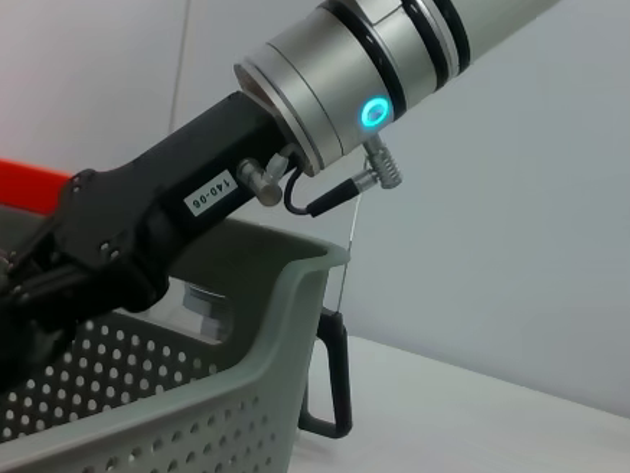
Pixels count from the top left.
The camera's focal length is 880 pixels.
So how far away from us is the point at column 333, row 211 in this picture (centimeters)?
around 104.4cm
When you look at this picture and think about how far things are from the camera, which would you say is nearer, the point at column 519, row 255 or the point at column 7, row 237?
the point at column 7, row 237
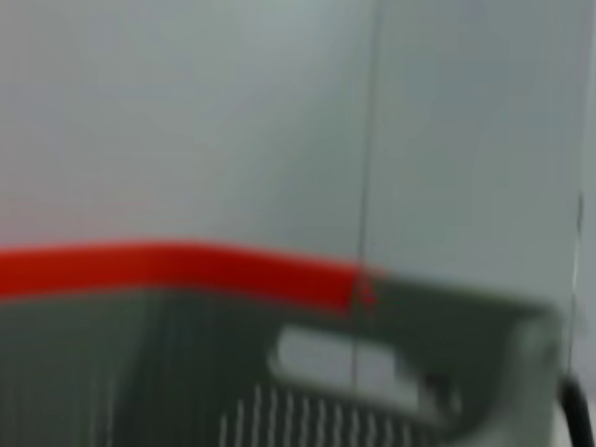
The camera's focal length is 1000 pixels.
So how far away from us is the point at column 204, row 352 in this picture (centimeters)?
around 53.6cm
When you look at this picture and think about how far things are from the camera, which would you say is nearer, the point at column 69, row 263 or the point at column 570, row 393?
the point at column 69, row 263
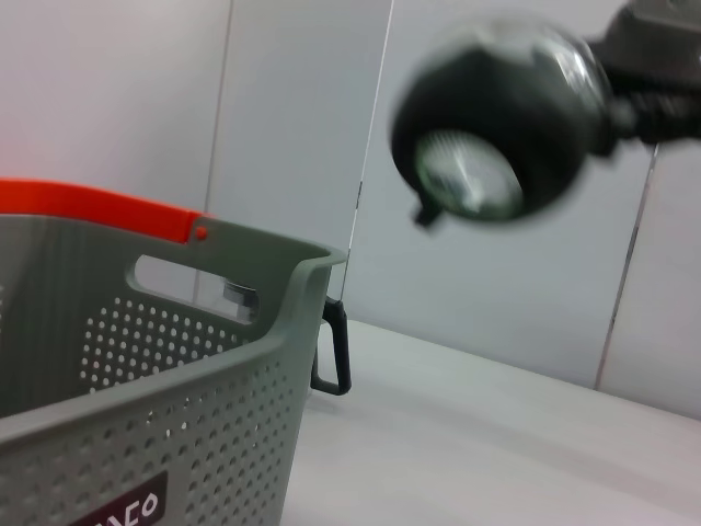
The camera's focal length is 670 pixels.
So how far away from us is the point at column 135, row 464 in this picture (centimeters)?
around 25.2cm
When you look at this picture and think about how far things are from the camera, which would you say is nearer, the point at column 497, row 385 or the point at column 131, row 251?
the point at column 131, row 251
